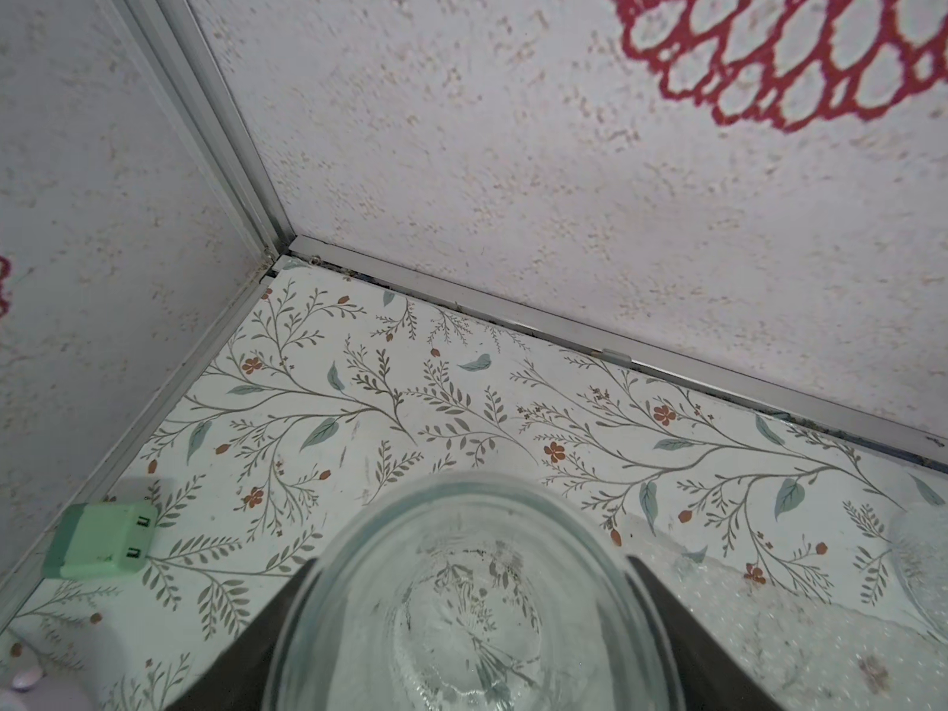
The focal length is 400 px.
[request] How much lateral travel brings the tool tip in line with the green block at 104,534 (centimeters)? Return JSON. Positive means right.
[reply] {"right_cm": -23.3}
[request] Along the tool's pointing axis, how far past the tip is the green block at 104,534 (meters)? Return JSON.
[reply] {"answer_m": 0.111}
